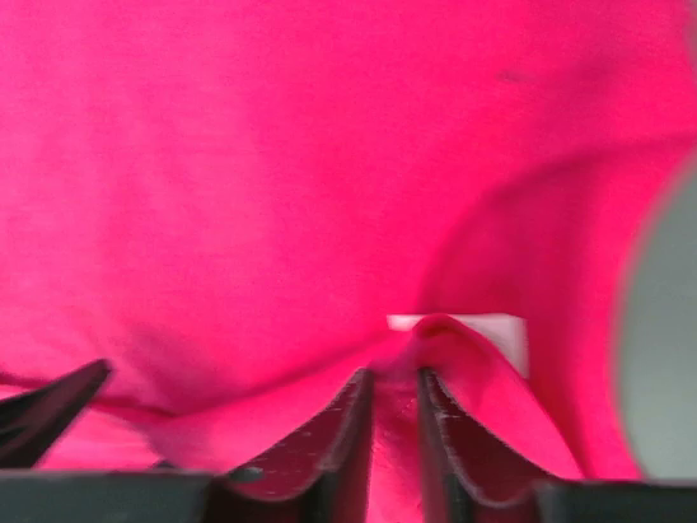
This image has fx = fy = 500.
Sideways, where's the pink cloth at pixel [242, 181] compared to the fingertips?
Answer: Looks like 5.5 cm left.
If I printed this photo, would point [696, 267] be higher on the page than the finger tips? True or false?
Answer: True.
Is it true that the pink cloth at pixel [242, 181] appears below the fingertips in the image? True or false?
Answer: False.
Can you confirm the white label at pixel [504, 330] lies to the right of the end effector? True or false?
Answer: True.
